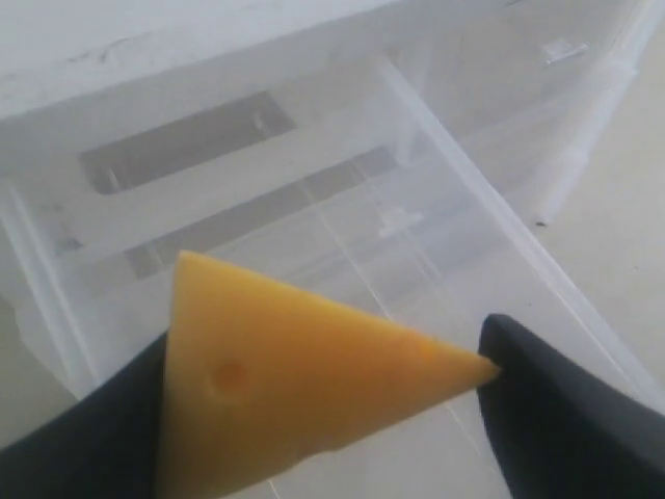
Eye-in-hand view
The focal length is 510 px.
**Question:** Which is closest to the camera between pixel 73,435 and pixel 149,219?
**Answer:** Pixel 73,435.

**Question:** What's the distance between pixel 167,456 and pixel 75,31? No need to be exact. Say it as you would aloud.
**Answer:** One hundred nineteen millimetres.

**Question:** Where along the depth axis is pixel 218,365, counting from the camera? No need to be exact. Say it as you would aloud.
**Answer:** Eighty-nine millimetres.

